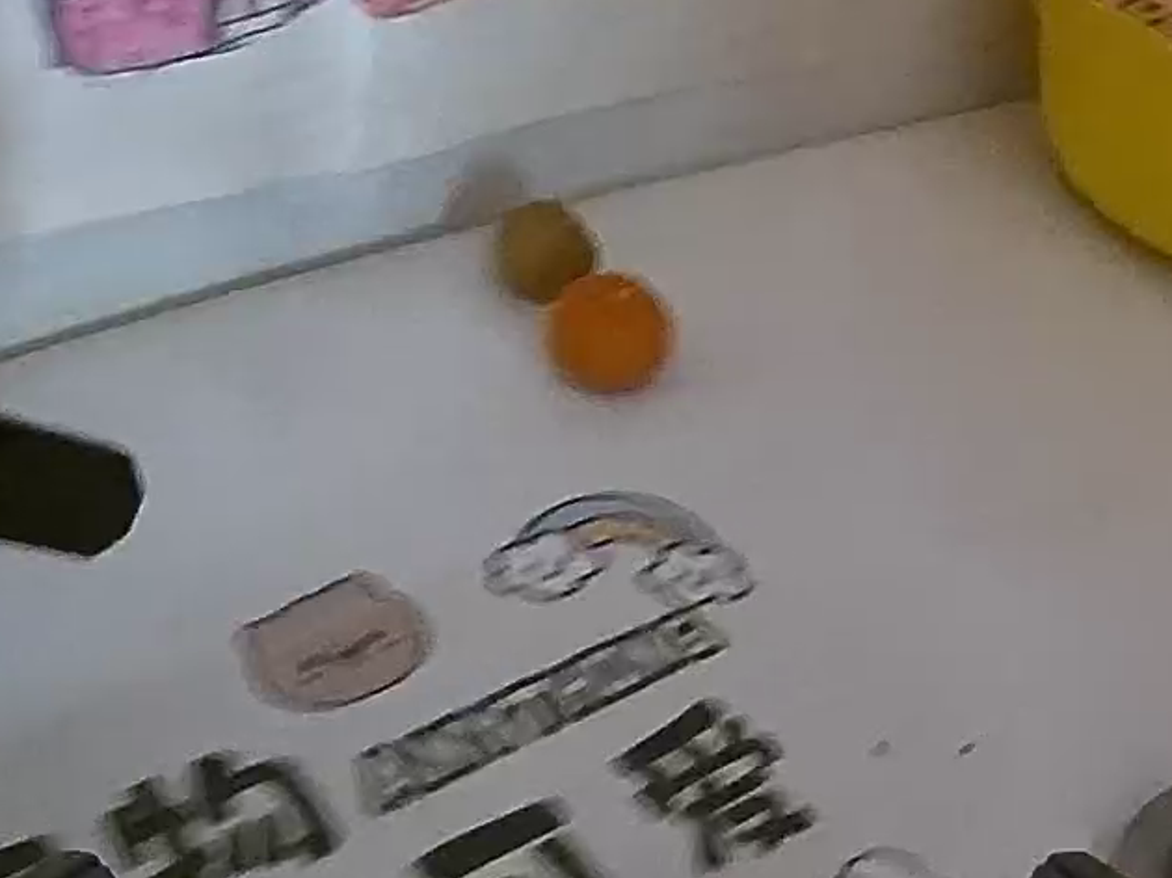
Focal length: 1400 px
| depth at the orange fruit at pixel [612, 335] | 36 cm |
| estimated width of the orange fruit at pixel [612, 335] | 3 cm |
